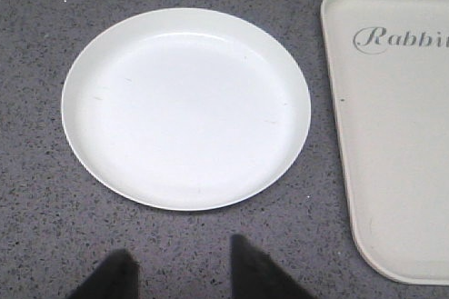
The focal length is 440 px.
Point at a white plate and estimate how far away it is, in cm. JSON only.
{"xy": [185, 103], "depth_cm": 35.5}
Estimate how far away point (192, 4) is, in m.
0.411
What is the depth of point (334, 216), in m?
0.310
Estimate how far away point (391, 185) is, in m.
0.320
